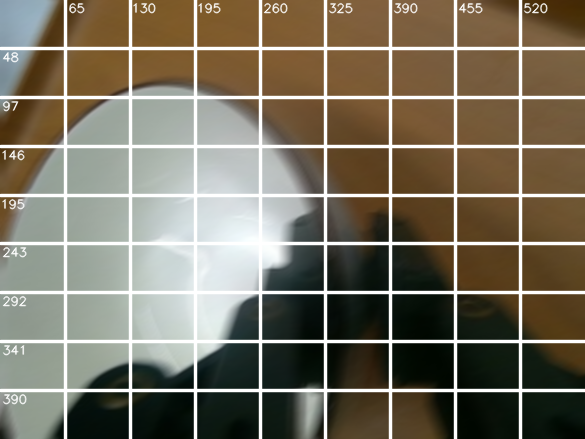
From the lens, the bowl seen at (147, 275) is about 168 millimeters away.
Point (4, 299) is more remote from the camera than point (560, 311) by 40 millimeters.
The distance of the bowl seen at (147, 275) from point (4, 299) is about 50 millimeters.
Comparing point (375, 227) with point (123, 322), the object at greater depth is point (123, 322).
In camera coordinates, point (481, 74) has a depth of 130 millimeters.
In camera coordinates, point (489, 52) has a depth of 129 millimeters.
